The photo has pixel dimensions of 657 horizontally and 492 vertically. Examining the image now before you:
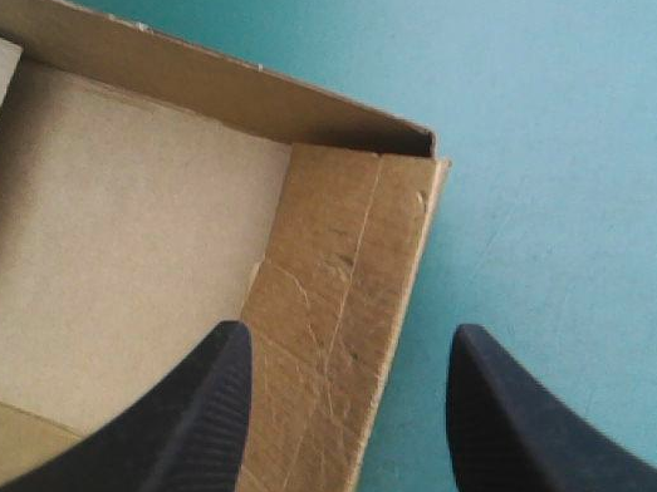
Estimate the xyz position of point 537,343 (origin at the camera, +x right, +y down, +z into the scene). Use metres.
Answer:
(0.101, 0.047, 0.303)

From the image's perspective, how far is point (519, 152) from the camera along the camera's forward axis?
307 millimetres

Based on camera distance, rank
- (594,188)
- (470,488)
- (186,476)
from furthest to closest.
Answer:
1. (594,188)
2. (470,488)
3. (186,476)

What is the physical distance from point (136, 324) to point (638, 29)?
0.288 m

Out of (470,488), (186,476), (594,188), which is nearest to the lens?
(186,476)

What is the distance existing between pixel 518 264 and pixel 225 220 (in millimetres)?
146

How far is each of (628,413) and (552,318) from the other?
0.179 ft

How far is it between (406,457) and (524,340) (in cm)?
8.0

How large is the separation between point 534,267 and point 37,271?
0.244m

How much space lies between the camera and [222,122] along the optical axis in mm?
305

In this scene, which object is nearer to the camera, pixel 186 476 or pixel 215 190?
pixel 186 476

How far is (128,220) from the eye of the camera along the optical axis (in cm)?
31.0

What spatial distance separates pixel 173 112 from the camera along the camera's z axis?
0.309 m

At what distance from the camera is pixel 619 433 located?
296 millimetres

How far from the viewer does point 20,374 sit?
1.021 ft

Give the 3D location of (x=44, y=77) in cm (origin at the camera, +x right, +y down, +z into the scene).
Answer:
(-14.3, -8.5, 31.3)

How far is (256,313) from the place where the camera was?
28.3 cm

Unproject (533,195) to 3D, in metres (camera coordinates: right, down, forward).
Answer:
(0.102, -0.025, 0.306)

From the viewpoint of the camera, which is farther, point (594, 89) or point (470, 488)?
point (594, 89)

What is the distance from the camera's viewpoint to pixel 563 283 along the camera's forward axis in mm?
302

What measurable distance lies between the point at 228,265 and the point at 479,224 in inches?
4.97

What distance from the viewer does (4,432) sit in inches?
11.33

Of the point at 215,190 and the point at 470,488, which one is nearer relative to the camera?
the point at 470,488
